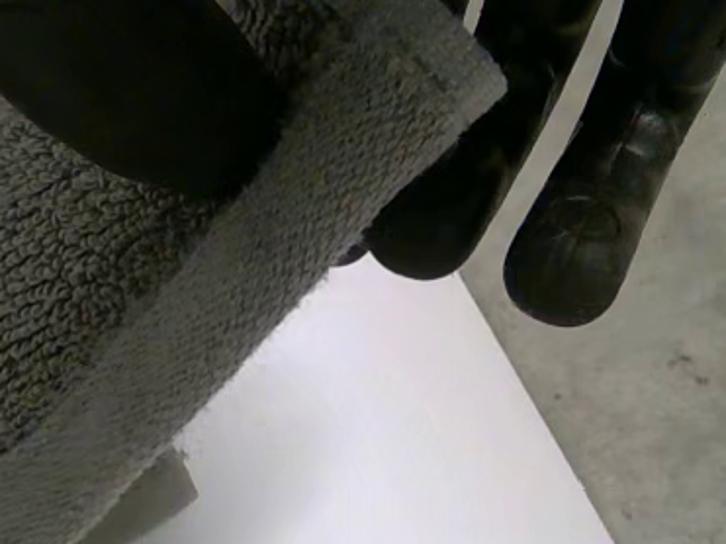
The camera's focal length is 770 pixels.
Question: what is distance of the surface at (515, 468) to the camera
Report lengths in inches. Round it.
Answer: 19 inches

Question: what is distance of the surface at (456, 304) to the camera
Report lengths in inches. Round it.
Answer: 22 inches

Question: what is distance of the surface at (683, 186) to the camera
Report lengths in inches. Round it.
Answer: 21 inches

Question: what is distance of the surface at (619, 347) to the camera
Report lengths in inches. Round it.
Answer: 22 inches

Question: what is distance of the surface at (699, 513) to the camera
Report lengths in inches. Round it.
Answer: 21 inches

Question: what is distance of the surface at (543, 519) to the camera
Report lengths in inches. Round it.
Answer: 19 inches

